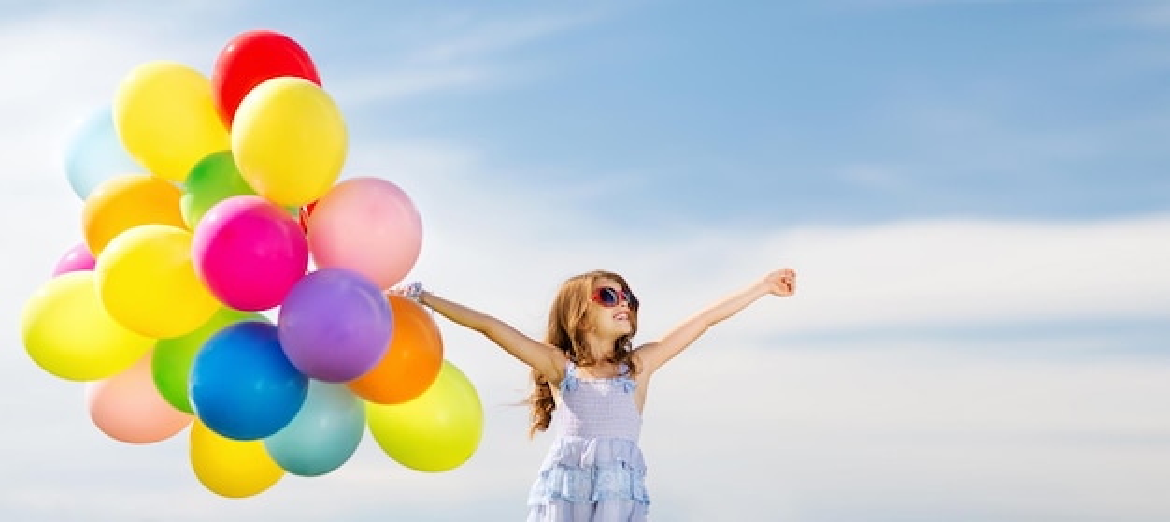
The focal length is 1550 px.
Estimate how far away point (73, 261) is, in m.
6.781
